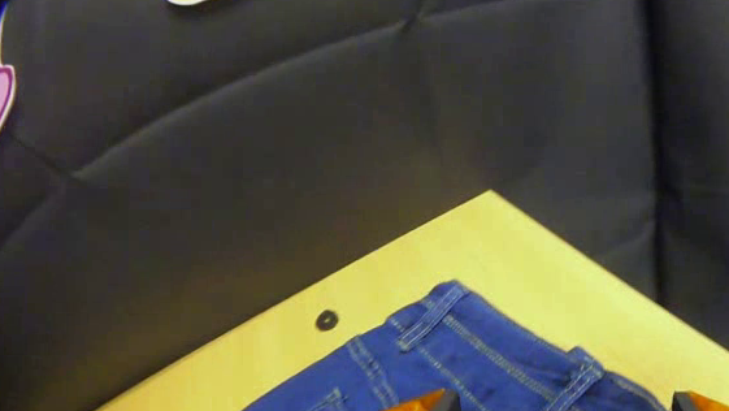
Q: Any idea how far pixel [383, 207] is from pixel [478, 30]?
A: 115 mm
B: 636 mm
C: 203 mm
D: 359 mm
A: C
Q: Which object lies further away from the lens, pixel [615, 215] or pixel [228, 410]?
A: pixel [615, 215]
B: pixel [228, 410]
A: A
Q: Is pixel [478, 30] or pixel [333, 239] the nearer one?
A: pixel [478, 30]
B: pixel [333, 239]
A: A
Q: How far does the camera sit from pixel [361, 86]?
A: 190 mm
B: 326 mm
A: B
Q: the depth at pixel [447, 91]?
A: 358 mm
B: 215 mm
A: A
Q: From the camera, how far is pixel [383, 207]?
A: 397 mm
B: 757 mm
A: A
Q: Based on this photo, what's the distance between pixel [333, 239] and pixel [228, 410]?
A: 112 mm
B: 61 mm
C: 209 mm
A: C
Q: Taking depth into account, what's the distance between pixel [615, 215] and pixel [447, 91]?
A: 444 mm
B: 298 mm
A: B
